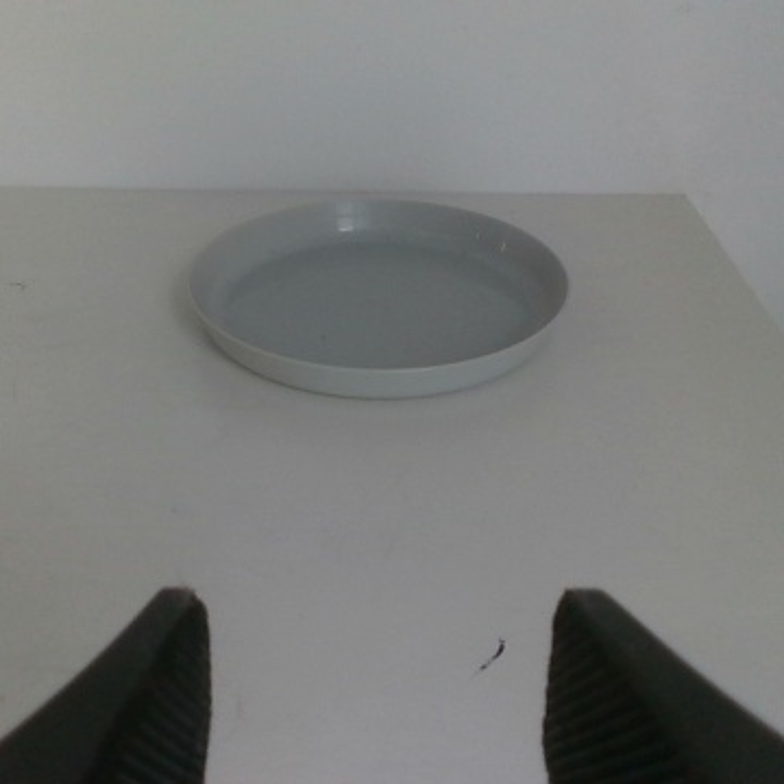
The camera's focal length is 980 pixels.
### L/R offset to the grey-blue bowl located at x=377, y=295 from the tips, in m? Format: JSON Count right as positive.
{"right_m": 0.018}

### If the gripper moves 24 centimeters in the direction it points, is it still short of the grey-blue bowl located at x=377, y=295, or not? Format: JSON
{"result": true}

